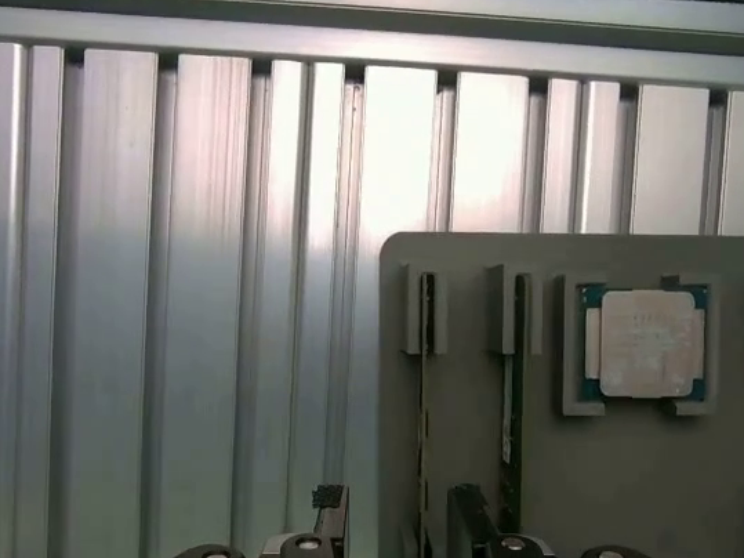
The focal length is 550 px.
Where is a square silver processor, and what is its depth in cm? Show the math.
Location: (650, 334)
Endpoints: (651, 290), (651, 397)
Size in the image = 397 - 290 = 107 px
Actual size ≈ 4.3 cm
Depth = focal length * actual size / size in the image = 550 * 4.3 / 107 = 22.1 cm
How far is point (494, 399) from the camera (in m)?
0.228
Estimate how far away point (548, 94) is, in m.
0.235
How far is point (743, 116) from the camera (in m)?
0.236
